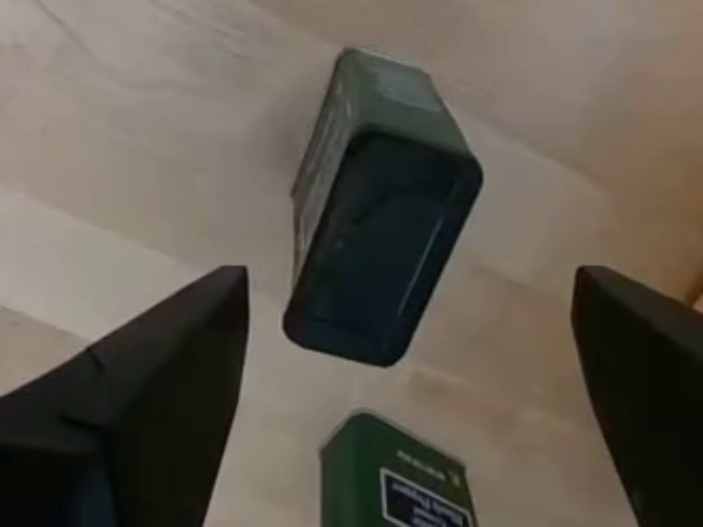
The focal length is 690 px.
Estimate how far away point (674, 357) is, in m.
0.077
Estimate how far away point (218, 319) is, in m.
0.085
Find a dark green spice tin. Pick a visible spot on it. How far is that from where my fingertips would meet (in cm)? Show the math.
Where the fingertips would meet: pixel (412, 290), depth ~ 10.9 cm
Dark green spice tin: pixel (397, 506), depth ~ 24.1 cm
Forward = object depth - fingertip depth = 24.1 - 10.9 = 13.2 cm
Right of the fingertips ~ 0.8 cm
Down from the fingertips ~ 9.9 cm
Distance = sqrt(forward**2 + right**2 + down**2) = sqrt(13.2**2 + 0.8**2 + 9.9**2) = 16.5 cm
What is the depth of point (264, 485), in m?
0.282
